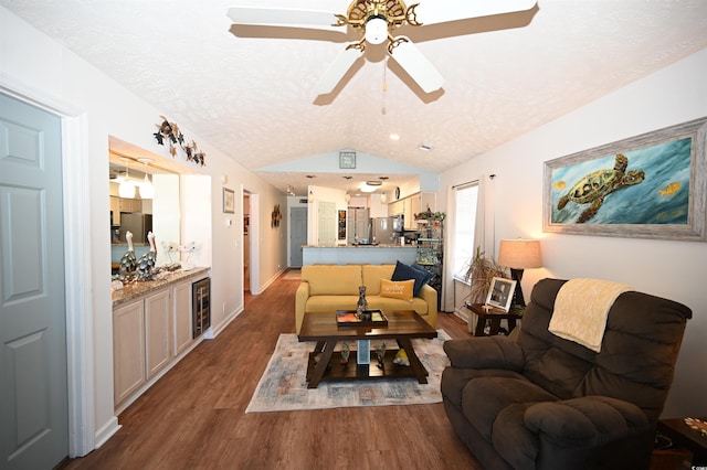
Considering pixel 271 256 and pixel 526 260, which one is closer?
pixel 526 260

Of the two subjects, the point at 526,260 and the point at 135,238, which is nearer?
the point at 526,260

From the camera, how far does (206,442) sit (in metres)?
1.93

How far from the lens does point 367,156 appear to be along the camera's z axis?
209 inches

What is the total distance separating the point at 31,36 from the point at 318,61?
1.64 meters

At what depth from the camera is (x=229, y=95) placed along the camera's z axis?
104 inches

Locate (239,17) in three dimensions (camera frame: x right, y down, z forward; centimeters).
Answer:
(-46, -87, 116)

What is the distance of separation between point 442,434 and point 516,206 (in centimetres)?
246

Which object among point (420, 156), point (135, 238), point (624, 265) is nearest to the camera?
point (624, 265)

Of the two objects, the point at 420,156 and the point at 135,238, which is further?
the point at 420,156

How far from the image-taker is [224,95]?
262 cm

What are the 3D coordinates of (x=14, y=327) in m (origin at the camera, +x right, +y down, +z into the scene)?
(-1.71, 0.47, 1.47)

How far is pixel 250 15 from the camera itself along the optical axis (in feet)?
3.79

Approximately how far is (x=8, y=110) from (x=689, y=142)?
368 cm

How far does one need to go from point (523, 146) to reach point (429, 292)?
203cm

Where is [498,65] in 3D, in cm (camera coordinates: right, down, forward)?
(106, -123, 211)

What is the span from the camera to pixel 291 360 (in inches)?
122

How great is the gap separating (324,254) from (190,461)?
3.30m

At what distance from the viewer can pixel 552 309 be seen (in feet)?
6.86

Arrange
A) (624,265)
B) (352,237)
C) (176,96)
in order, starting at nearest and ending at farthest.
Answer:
(624,265) < (176,96) < (352,237)

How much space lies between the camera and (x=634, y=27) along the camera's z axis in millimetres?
1576

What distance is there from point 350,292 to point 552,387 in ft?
8.77

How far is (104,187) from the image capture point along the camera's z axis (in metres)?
1.98
